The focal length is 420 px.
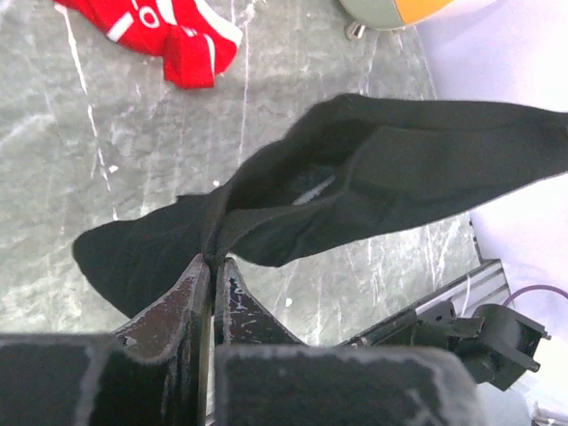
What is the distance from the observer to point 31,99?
13.47 inches

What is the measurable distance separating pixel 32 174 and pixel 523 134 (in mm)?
366

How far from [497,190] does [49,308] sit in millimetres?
344

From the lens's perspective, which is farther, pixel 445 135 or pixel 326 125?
pixel 445 135

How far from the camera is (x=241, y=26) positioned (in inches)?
20.06

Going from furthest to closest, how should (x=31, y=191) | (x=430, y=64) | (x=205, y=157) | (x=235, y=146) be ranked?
1. (x=430, y=64)
2. (x=235, y=146)
3. (x=205, y=157)
4. (x=31, y=191)

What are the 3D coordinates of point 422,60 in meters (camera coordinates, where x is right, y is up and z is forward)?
(0.238, 0.266, 0.757)

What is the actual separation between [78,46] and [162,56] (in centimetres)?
8.3

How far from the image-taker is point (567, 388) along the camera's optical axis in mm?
469

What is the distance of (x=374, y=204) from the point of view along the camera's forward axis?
0.836 ft

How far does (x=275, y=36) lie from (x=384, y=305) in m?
0.388

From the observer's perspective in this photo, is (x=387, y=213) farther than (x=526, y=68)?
No

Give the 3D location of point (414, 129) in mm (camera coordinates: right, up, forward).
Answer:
(77, 50, 260)

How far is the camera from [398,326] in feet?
1.947

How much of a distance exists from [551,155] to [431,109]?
0.251 feet

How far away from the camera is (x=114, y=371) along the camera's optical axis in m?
0.036

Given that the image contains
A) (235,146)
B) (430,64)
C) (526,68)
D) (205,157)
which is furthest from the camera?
(430,64)

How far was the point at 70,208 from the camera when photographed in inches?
13.76

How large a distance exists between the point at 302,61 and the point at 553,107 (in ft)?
1.335

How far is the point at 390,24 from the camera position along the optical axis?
0.582 m

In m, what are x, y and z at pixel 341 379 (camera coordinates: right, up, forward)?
(0.004, -0.013, 0.033)

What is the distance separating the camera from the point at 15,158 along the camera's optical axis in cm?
32.7

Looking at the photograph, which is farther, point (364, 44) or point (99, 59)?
point (364, 44)
